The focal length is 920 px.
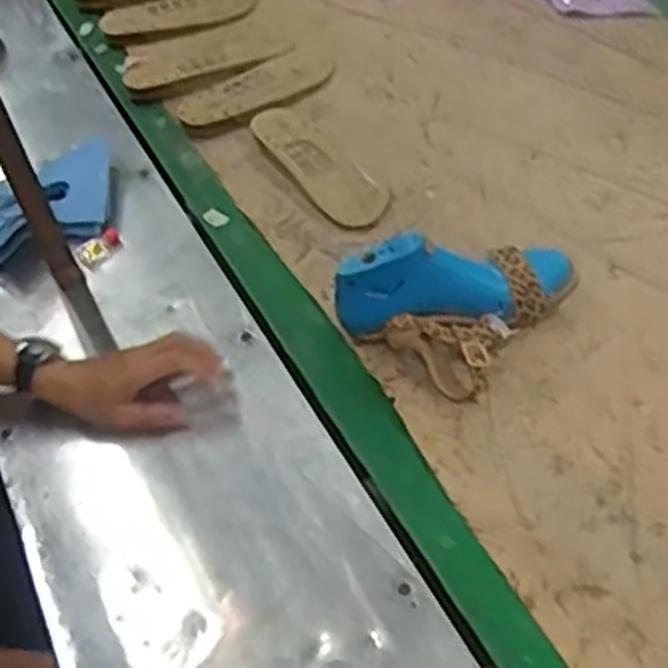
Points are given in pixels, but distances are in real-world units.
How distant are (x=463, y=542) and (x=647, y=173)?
54.0cm

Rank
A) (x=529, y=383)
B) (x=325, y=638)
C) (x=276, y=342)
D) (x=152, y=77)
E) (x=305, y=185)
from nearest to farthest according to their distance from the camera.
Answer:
(x=325, y=638), (x=529, y=383), (x=276, y=342), (x=305, y=185), (x=152, y=77)

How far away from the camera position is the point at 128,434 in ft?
2.938

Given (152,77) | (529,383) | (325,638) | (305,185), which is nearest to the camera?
(325,638)

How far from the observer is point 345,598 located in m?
0.744

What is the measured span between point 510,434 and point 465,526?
0.109 meters

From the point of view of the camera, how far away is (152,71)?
1.335 meters

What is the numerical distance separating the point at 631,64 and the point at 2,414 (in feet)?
2.987

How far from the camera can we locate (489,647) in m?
0.708

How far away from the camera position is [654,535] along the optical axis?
0.762m

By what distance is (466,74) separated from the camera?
4.222ft

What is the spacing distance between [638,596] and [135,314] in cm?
60.9

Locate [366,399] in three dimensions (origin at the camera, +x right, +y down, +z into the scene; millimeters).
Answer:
(31, 65, 896)

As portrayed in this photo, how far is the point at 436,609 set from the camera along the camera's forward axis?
732mm

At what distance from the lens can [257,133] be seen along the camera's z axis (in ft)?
3.966

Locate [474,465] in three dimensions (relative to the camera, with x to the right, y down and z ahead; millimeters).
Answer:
(130, 122, 840)

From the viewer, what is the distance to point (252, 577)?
30.78 inches

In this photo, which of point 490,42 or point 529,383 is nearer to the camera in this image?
point 529,383

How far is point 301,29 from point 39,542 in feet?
2.925

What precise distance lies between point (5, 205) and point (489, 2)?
30.28 inches

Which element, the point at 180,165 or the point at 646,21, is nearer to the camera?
the point at 180,165

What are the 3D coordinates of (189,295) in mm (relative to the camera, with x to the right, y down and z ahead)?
(-162, -42, 1039)

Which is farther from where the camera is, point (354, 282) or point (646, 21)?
point (646, 21)
